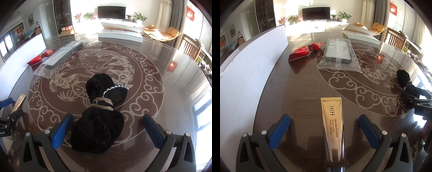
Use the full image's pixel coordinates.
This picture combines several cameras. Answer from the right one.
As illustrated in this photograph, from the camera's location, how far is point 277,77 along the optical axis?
171 mm

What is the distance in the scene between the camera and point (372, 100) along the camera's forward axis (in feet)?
0.436

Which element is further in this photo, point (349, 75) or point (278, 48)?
point (278, 48)

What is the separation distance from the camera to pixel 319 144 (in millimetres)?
95

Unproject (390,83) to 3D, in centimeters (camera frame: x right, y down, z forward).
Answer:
(17.3, -2.0, 16.0)

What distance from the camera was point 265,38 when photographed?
0.130 m

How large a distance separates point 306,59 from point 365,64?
166mm

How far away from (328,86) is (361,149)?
0.406ft

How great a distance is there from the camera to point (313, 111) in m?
0.124

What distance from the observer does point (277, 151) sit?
0.082m

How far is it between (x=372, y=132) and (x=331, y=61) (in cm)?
17.7

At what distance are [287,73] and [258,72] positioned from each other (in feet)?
0.234

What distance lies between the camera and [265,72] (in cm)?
15.6

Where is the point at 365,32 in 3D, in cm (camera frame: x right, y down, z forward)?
(26.0, -36.8, 35.8)

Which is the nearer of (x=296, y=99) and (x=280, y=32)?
(x=296, y=99)

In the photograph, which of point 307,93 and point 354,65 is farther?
point 354,65

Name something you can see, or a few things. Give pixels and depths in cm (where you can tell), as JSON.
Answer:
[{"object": "white board", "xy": [246, 73]}, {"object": "patterned table", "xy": [302, 92], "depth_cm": 14.5}, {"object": "gold eye-cream tube", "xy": [332, 126]}, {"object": "band", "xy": [310, 48]}]

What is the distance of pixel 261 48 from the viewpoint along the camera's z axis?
0.405 ft
